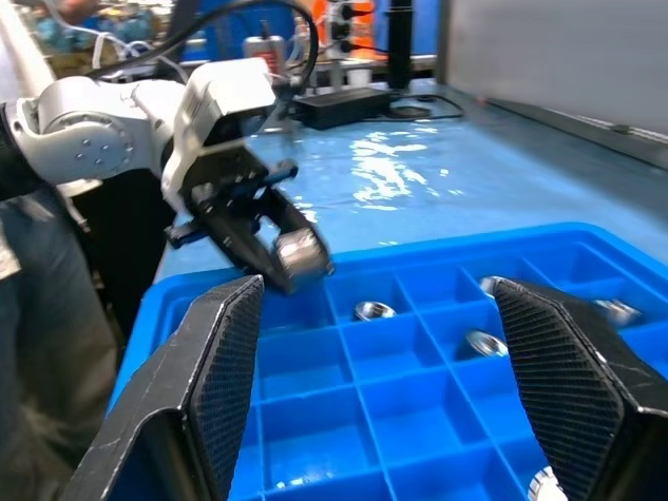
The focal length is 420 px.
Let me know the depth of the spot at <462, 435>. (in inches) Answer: Roughly 8.3 in from the viewpoint.
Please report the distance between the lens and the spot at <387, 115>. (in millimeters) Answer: 931 mm, roughly.
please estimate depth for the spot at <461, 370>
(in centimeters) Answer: The depth is 22.8 cm.
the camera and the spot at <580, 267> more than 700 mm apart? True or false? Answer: False
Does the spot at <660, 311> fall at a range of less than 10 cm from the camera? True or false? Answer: False
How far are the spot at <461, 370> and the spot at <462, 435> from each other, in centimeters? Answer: It's about 3.3 cm.
